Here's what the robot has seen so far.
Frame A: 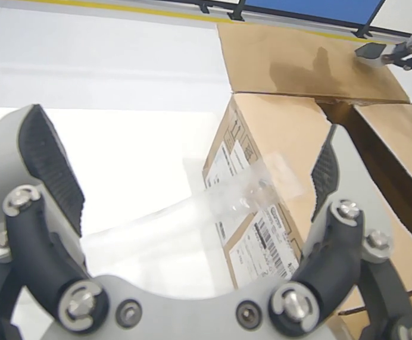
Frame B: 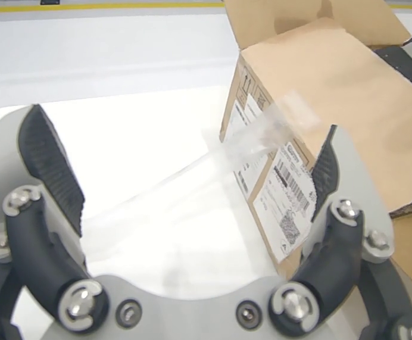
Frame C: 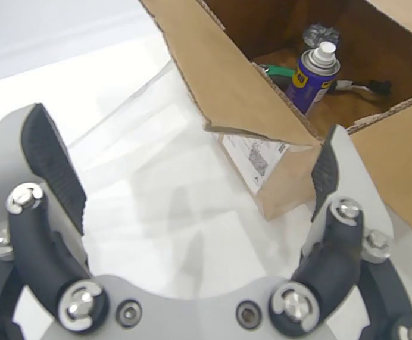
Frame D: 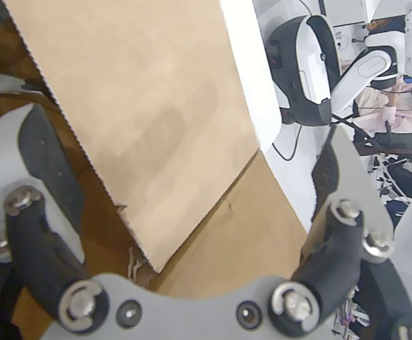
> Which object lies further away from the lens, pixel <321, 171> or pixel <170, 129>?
pixel <170, 129>
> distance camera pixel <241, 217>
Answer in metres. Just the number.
0.206
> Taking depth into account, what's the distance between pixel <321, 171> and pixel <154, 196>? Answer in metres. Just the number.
0.080
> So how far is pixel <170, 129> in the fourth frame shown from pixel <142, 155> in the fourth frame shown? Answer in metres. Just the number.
0.022
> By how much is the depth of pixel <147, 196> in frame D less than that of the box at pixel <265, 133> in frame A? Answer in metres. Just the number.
0.163
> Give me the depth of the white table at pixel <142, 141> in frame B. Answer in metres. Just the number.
0.438
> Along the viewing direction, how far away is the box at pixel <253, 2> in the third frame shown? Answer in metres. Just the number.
0.349
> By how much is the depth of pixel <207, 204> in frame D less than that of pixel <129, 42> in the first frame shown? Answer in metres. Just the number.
1.574
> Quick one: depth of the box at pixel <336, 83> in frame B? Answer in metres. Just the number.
0.284
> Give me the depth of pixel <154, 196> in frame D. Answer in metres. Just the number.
0.150
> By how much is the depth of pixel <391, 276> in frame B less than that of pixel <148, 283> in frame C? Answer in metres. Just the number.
0.222
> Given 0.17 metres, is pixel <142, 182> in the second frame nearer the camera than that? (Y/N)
N
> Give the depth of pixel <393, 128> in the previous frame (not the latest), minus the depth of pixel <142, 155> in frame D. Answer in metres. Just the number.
0.062
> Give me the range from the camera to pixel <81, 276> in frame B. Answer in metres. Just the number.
0.072
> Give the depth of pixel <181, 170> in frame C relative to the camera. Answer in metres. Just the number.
0.362
